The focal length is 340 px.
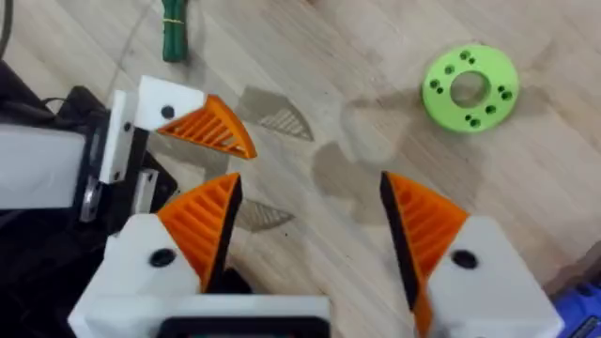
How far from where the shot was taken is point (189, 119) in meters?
0.258

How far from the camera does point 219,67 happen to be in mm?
426

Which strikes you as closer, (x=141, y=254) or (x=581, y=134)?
(x=141, y=254)

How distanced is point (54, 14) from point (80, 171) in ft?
1.148

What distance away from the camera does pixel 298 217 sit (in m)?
0.438

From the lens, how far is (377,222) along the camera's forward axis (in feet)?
1.357

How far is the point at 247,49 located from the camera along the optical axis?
0.413 metres

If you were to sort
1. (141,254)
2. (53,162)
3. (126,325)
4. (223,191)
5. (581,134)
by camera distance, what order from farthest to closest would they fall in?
(581,134) → (53,162) → (223,191) → (141,254) → (126,325)

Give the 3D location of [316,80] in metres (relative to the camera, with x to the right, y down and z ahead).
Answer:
(0.014, -0.098, 0.400)

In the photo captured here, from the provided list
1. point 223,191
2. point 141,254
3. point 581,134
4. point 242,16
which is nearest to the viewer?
point 141,254

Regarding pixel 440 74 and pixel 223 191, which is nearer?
pixel 223 191

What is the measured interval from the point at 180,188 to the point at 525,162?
42.1 cm

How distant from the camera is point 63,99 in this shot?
485 mm

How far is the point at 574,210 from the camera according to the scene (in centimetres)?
35.9

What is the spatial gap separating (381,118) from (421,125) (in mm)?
44

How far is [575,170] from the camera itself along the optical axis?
0.353 metres

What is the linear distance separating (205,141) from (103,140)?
0.072 meters

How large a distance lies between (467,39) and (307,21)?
17.2 centimetres

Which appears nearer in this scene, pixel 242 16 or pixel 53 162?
pixel 53 162

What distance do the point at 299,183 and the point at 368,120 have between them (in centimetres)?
11.5

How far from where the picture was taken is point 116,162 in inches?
10.16

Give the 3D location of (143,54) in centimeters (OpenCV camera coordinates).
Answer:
(-21.2, -14.3, 45.0)

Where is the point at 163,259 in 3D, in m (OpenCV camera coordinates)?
(-0.048, 0.033, 0.118)
